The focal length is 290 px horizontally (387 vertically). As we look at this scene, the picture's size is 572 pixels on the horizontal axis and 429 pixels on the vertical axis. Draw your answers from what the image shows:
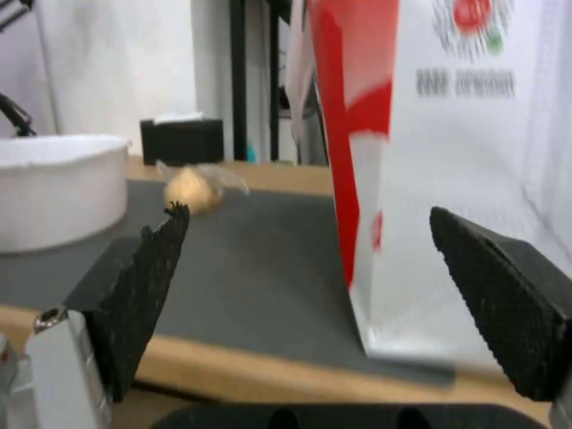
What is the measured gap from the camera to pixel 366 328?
259 mm

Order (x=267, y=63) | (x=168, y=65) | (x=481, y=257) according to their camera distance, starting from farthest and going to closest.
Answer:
(x=267, y=63) > (x=168, y=65) > (x=481, y=257)

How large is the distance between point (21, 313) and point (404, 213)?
1.237 feet

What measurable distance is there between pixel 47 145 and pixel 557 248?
705 mm

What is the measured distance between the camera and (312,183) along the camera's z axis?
66.8 cm

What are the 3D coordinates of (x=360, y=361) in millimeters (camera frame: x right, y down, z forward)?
(62, 94, 246)

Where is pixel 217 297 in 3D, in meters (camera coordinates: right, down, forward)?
(-0.076, 0.066, 0.311)

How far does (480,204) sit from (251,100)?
1203mm

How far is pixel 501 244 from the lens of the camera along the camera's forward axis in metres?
0.091

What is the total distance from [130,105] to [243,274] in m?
0.802

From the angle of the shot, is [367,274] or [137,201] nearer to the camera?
[367,274]

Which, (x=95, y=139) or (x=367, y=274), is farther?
(x=95, y=139)

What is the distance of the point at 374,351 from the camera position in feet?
0.818

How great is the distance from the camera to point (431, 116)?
0.212 m

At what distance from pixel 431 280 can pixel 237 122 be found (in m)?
0.890

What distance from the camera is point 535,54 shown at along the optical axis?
7.48 inches

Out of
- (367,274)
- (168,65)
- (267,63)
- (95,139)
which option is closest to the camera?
(367,274)

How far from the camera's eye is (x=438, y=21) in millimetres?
198

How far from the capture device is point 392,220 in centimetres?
23.5

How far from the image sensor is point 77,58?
0.919 meters

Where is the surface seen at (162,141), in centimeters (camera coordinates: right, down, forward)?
(-34.9, -15.2, 79.7)

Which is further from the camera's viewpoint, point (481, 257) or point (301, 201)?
point (301, 201)

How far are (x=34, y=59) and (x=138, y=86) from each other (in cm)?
34.3
